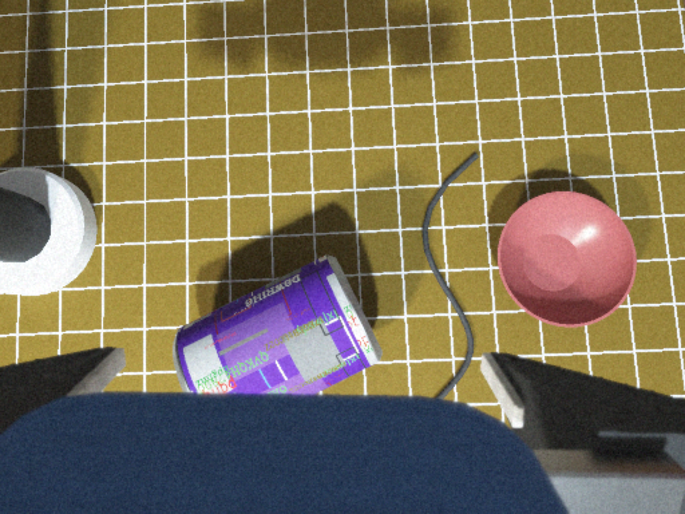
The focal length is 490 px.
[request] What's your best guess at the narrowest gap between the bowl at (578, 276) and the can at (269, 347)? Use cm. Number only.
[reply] 9
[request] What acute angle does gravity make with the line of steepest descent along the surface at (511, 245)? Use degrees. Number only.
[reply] 46
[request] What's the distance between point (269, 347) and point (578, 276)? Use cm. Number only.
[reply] 22
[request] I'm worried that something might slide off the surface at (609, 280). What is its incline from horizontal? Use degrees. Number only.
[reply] 47
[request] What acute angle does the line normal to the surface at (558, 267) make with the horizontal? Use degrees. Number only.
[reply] 90
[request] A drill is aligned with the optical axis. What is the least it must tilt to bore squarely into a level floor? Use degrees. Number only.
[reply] 7
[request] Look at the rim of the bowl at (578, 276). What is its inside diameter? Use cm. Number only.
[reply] 8
